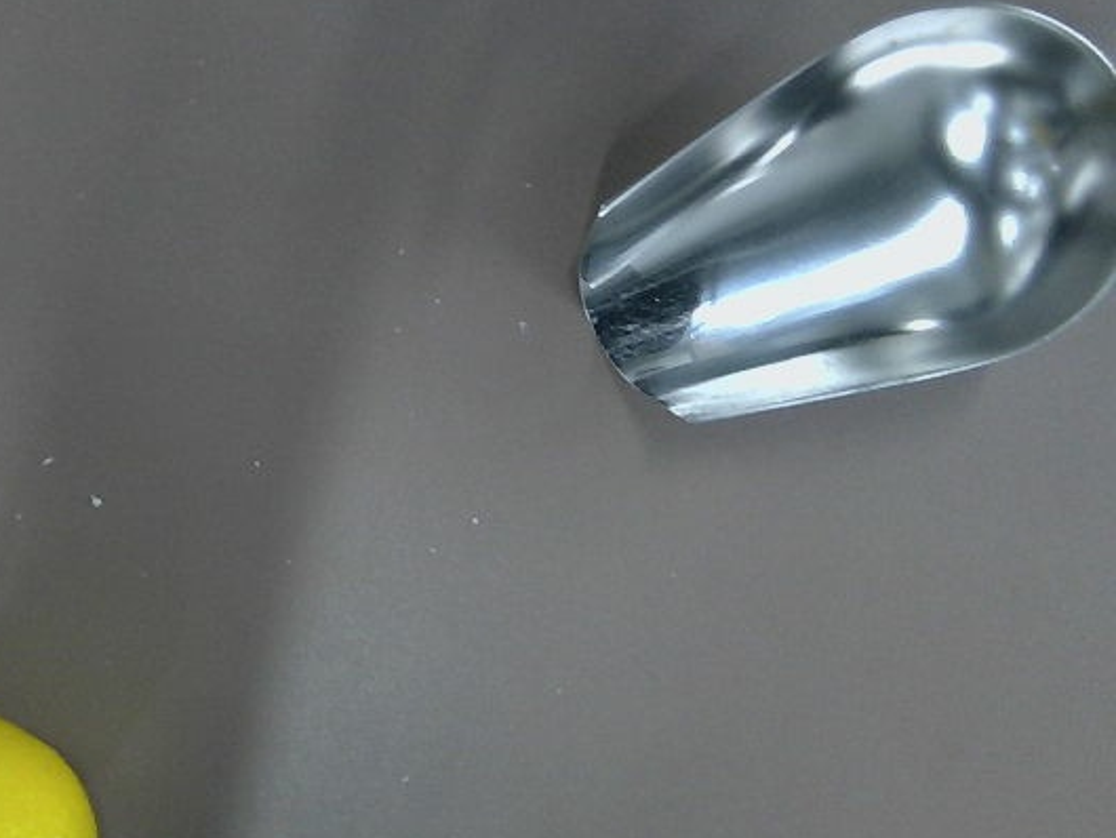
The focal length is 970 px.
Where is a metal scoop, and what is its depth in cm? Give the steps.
Position in the image: (898, 220)
Edges: (819, 60), (894, 382)
Size in pixels = sqrt((894 - 819)**2 + (382 - 60)**2) = 331 px
Real size ~ 9.3 cm
Distance from the camera = focal length * real size / size in pixels = 970 * 9.3 / 331 = 27.3 cm
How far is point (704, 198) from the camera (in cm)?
27.9
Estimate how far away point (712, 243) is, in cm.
28.0
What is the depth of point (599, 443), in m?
0.30
